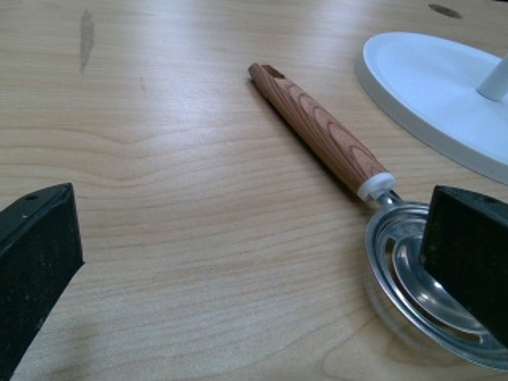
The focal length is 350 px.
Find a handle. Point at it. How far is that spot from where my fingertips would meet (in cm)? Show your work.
Where the fingertips would meet: at (245, 196), depth ≈ 11.2 cm
Handle: at (342, 151), depth ≈ 17.4 cm
Ahead = object depth − fingertip depth = 17.4 − 11.2 = 6.2 cm
Right of the fingertips ≈ 5.5 cm
Down from the fingertips ≈ -2.2 cm
Straight-line distance = √(ahead² + right² + down²) = √(6.2² + 5.5² + (-2.2)²) = 8.6 cm
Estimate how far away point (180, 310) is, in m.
0.119
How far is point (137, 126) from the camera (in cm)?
18.1
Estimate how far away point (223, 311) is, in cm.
12.2
